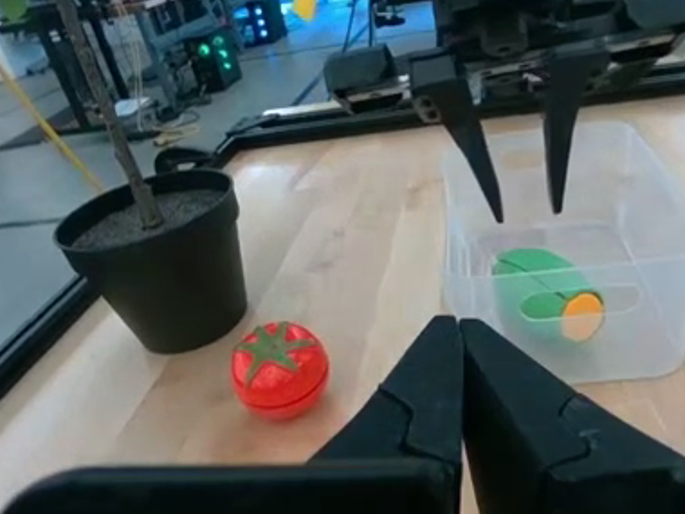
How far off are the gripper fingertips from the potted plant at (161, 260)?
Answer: about 11.9 in
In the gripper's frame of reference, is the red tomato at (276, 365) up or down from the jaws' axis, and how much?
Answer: down 4.5 in
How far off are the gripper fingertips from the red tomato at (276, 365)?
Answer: about 9.0 in
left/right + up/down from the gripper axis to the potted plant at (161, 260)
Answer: left 6.5 in, down 3.0 in
